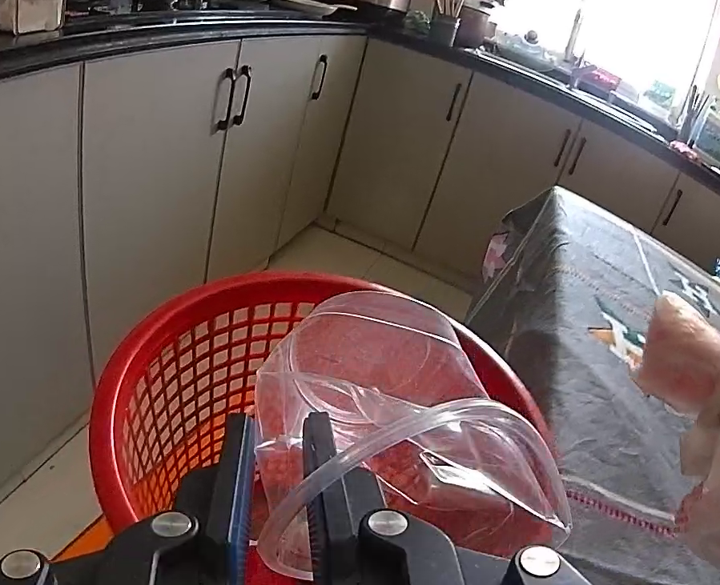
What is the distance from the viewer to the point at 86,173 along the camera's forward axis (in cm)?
61.4

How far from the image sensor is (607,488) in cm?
21.3

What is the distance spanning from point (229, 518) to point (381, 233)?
1725 mm

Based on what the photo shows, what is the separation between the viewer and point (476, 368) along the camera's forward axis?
265mm

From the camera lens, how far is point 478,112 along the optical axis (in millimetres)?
1462

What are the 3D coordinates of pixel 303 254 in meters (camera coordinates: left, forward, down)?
(0.190, 1.647, -0.130)

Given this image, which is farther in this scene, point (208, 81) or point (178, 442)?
point (208, 81)

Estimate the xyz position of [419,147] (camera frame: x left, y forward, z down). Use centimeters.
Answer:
(-20.6, 157.9, -47.7)

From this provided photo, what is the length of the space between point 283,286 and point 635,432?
8.89 inches

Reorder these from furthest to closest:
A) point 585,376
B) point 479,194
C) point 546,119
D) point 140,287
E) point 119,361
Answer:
point 479,194, point 546,119, point 140,287, point 585,376, point 119,361

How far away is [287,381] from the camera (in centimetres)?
12.5

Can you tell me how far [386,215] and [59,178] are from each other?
1280mm

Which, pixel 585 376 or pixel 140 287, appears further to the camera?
pixel 140 287

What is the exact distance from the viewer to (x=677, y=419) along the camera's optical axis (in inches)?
11.40

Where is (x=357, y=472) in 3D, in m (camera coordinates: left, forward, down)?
(0.000, 0.093, 0.036)

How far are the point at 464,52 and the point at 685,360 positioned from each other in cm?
153.1

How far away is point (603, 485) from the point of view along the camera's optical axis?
21.4 centimetres

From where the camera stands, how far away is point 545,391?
27.3 centimetres

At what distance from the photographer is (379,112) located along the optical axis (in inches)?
61.70

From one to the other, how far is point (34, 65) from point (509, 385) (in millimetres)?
579

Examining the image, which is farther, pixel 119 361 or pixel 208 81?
pixel 208 81

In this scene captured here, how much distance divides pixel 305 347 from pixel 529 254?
45.8 centimetres

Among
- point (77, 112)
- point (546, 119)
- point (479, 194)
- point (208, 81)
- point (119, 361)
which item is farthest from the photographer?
point (479, 194)
